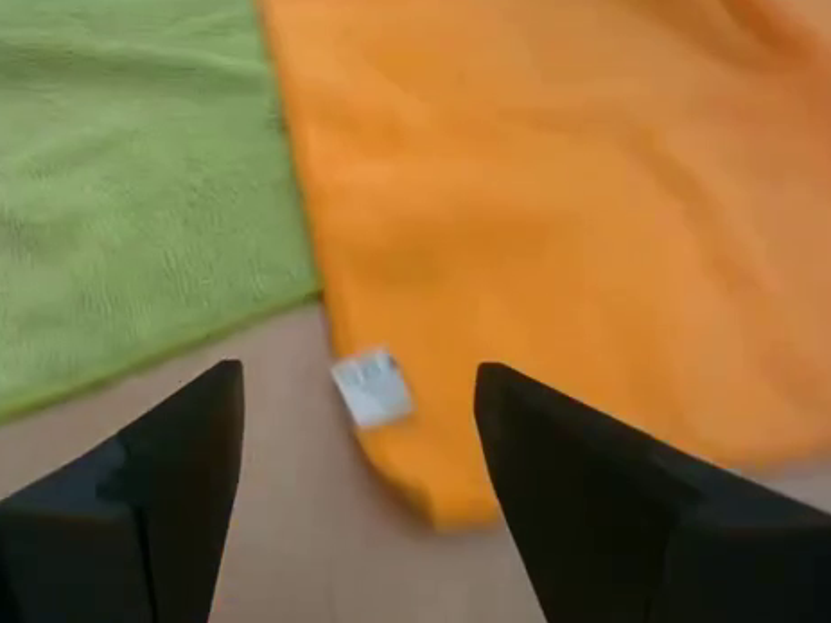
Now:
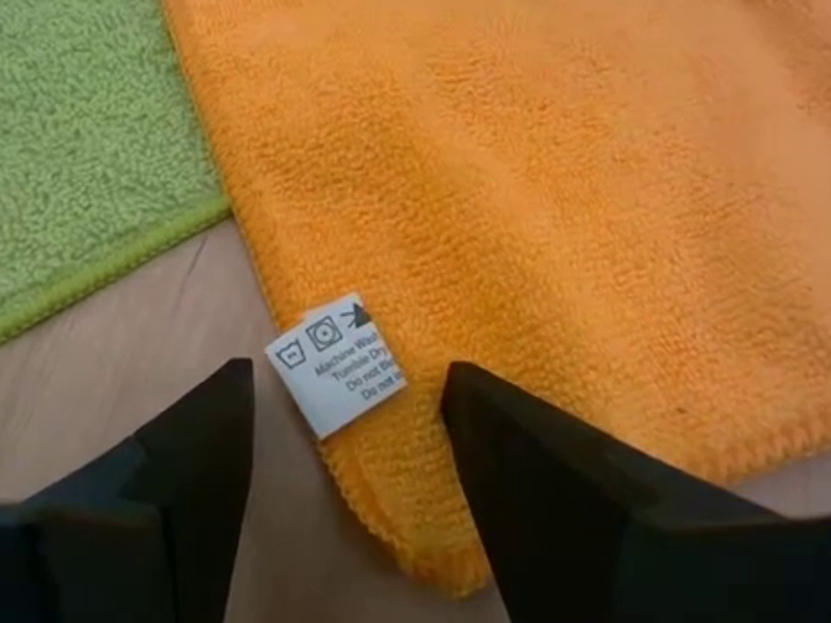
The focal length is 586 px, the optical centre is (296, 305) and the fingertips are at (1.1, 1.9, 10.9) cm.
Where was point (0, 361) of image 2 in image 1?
[174, 366]
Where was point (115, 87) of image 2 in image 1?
[259, 201]
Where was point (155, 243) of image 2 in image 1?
[276, 306]
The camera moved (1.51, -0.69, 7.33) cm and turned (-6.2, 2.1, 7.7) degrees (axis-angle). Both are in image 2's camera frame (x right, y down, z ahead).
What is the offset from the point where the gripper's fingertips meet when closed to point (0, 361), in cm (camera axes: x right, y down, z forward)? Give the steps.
In image 1: (174, 366)
Lens distortion: small
With the camera's turn undone = (174, 366) rotated by (6.2, -2.1, -7.7) degrees = (157, 320)
Disparity in x = 157 - 0 = 157 px
Pixels from centre = 157 - 296 = -139 px
Depth = (focal length * move right - pixels from centre * move ahead) / disparity = (586 * 1.51 - (-139) * 7.33) / 157 = (884.86 - (-1018.87)) / 157 = 1903.73 / 157 = 12.1 cm
Right of the camera = (x - centre x) * depth / focal length = (0 - 296) * 12.1 / 586 = -6.1 cm
Down from the camera = (y - centre y) * depth / focal length = (361 - 305) * 12.1 / 586 = 1.2 cm
Offset = (right, down, depth) - fingertips = (-6.1, 1.2, 12.1) - (1.1, 1.9, 10.9) = (-7.2, -0.7, 1.2) cm
Between the fingers? no
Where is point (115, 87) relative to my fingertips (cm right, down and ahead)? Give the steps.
In image 1: (259, 201)
Lens distortion: small
With the camera's turn undone = (259, 201) rotated by (6.2, -2.1, -7.7) degrees = (218, 141)
Disparity in x = 218 - 115 = 103 px
Pixels from centre = 218 - 296 = -78 px
Depth = (focal length * move right - pixels from centre * move ahead) / disparity = (586 * 1.51 - (-78) * 7.33) / 103 = (884.86 - (-571.74)) / 103 = 1456.6 / 103 = 14.1 cm
Right of the camera = (x - centre x) * depth / focal length = (115 - 296) * 14.1 / 586 = -4.4 cm
Down from the camera = (y - centre y) * depth / focal length = (87 - 305) * 14.1 / 586 = -5.2 cm
Offset = (right, down, depth) - fingertips = (-4.4, -5.2, 14.1) - (1.1, 1.9, 10.9) = (-5.5, -7.1, 3.2) cm
Between the fingers? no
